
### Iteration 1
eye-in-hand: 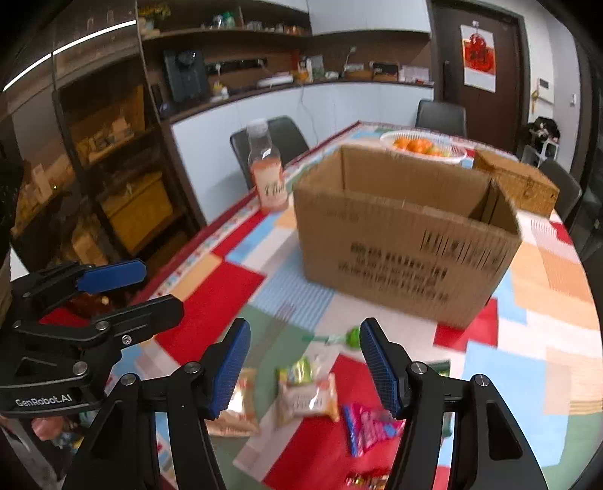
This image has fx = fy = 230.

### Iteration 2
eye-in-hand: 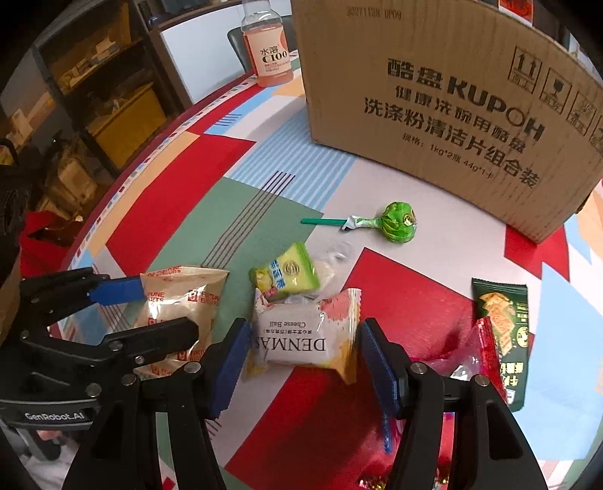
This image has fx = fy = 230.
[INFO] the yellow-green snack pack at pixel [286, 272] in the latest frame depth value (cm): 13
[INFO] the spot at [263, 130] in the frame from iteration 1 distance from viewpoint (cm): 37
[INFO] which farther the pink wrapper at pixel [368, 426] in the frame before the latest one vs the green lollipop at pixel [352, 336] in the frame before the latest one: green lollipop
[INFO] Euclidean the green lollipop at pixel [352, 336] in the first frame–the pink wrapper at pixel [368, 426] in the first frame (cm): 10
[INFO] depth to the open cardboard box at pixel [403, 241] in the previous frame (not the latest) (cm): 20
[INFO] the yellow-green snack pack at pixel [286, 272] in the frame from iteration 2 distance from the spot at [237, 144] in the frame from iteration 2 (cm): 18
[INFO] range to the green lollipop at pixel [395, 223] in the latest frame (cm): 13
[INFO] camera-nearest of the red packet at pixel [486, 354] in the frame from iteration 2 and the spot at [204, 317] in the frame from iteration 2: red packet at pixel [486, 354] in the frame from iteration 2
